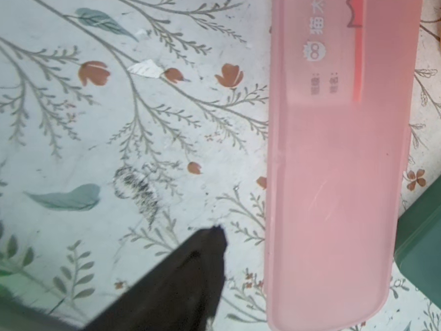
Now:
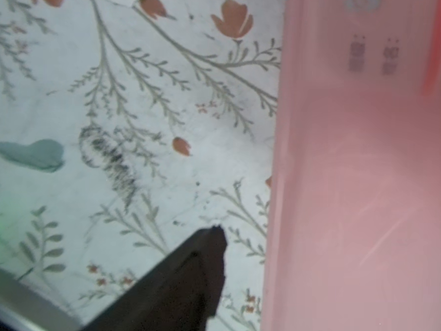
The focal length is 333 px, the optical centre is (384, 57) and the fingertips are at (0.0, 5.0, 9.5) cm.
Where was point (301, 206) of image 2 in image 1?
[286, 188]
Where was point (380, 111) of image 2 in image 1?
[331, 115]
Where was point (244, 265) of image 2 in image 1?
[242, 250]
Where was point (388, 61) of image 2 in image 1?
[333, 85]
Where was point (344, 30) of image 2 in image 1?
[307, 72]
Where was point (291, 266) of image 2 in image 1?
[283, 232]
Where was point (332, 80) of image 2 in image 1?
[302, 101]
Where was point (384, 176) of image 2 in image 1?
[337, 156]
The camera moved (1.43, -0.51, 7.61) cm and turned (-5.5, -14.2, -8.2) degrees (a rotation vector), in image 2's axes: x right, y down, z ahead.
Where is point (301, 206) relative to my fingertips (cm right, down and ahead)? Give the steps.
Match in image 1: (286, 188)
Lens distortion: small
Corrected for the turn = (286, 188) rotated by (5.5, 14.2, 8.2) degrees = (359, 139)
Parallax in y = 139 − 206 = -67 px
Pixels from centre = 139 − 57 = 82 px
Depth = (focal length × move down − pixels from centre × move ahead) ÷ parallax = (333 × (-0.51) − 82 × 7.61) ÷ (-67) = (-169.83 − 624.02) ÷ (-67) = -793.85 ÷ (-67) = 11.8 cm
Right of the camera ≈ -3.0 cm
Down from the camera ≈ 5.0 cm
From the fingertips = (right, down, depth) − fingertips = (-3.0, 5.0, 11.8) − (0.0, 5.0, 9.5) = (-3.0, 0.0, 2.3) cm
Would the fingertips close on that exact spot? no
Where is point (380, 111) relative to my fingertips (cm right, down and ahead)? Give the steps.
Match in image 1: (331, 115)
Lens distortion: small, but non-square pixels can throw off triangulation
Depth ≈ 9.8 cm
Right of the camera = (x − centre x) × depth ÷ focal length = (380 − 384) × 9.8 ÷ 333 = -0.1 cm
Down from the camera = (y − centre y) × depth ÷ focal length = (111 − 57) × 9.8 ÷ 333 = 1.6 cm
From the fingertips = (right, down, depth) − fingertips = (-0.1, 1.6, 9.8) − (0.0, 5.0, 9.5) = (-0.1, -3.4, 0.3) cm
Would the fingertips close on that exact spot? no
